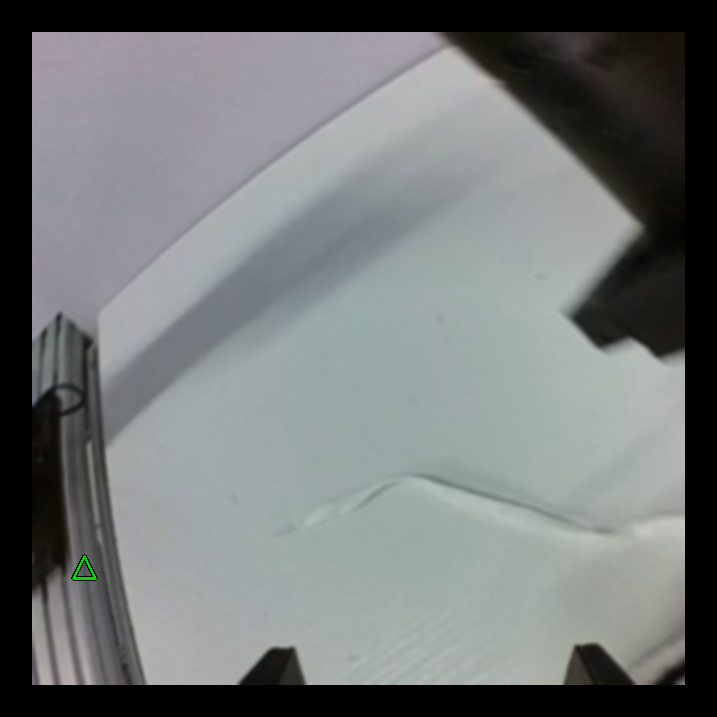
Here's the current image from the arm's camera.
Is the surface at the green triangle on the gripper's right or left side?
left
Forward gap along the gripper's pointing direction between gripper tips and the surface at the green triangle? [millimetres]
180
